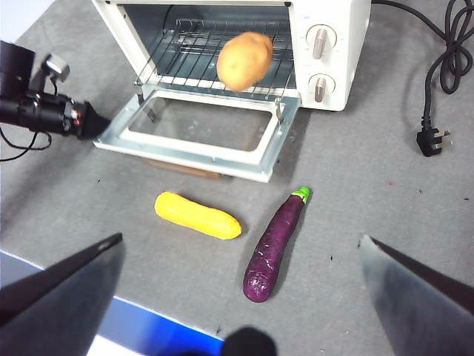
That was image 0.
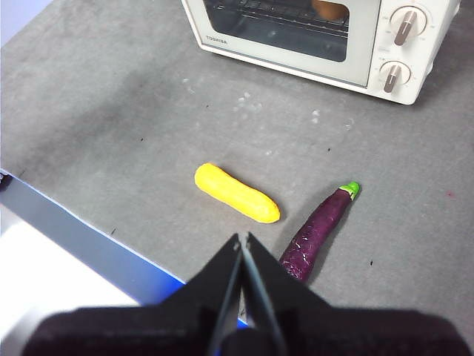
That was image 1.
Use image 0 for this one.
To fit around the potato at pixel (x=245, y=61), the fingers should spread 9.1 cm.
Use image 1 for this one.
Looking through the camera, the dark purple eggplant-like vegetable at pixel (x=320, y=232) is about 38.7 cm away.
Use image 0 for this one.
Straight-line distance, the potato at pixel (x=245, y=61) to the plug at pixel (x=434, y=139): 26.8 cm.
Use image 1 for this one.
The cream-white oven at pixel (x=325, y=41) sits 43.5 cm from the camera.
